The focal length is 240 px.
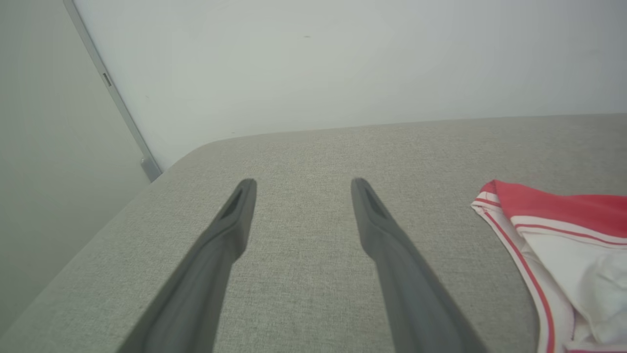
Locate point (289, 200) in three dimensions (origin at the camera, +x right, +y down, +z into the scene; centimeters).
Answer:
(-3.0, 4.0, 29.7)

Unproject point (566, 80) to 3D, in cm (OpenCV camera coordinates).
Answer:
(60.6, -21.0, 53.5)

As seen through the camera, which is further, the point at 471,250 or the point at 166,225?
the point at 166,225

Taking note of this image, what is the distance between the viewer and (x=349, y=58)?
0.58 meters

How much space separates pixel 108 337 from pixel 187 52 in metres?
0.66

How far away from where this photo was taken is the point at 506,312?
0.538 feet

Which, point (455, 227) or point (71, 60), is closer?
point (455, 227)

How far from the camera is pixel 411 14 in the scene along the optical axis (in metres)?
0.52

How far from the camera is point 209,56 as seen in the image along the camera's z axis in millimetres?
633

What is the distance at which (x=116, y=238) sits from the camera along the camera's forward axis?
0.996 ft

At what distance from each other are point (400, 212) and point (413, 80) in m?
0.46

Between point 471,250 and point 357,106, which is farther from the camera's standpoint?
point 357,106

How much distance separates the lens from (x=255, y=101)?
683mm

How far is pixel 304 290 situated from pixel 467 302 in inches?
4.96

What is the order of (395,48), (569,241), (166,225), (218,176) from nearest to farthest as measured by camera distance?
(569,241) → (166,225) → (218,176) → (395,48)

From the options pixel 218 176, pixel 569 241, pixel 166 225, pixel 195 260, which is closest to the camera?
pixel 195 260

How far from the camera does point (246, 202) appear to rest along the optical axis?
90mm

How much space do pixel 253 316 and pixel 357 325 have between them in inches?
3.28

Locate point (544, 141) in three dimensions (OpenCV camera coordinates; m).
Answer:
(0.326, -0.038, 0.321)

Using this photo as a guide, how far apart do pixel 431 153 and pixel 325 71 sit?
1.258 ft

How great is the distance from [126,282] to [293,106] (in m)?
0.54

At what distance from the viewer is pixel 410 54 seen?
561 mm

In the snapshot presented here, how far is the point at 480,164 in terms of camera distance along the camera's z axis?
296mm
